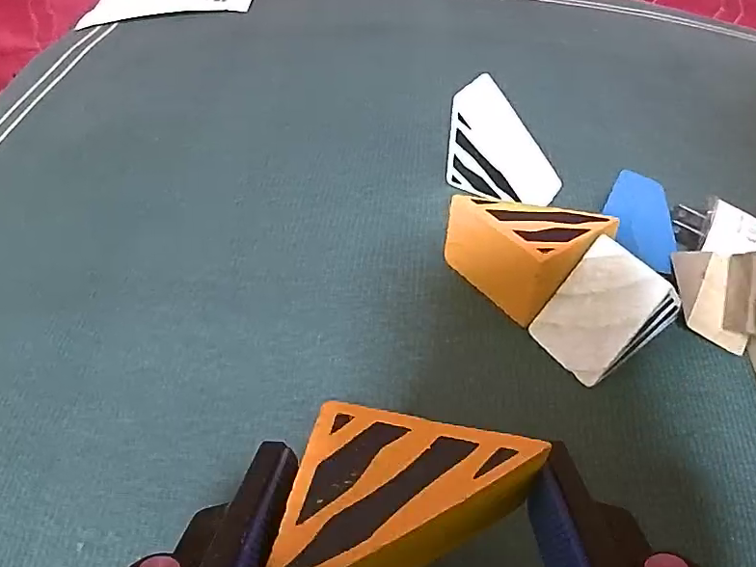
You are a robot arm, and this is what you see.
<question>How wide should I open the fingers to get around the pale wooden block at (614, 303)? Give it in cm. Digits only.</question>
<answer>4.1</answer>
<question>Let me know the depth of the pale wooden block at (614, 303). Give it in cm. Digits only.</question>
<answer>17.8</answer>
